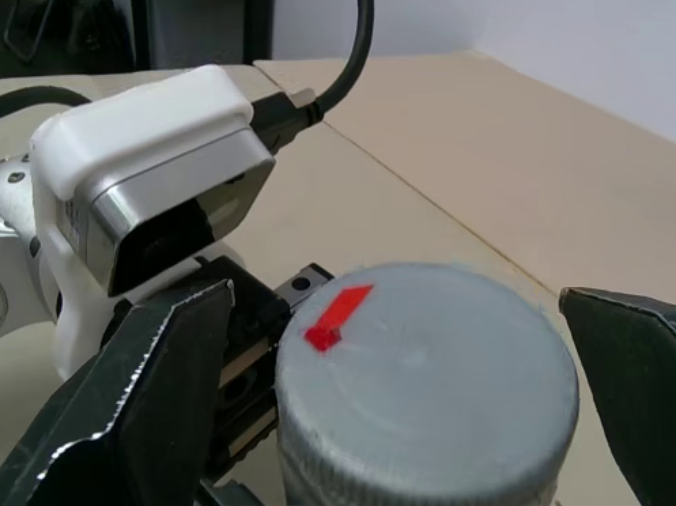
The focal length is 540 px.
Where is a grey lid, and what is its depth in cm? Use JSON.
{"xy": [433, 422], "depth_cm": 7.5}
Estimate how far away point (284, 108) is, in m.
0.147
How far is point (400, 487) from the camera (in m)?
0.067
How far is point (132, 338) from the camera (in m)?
0.071
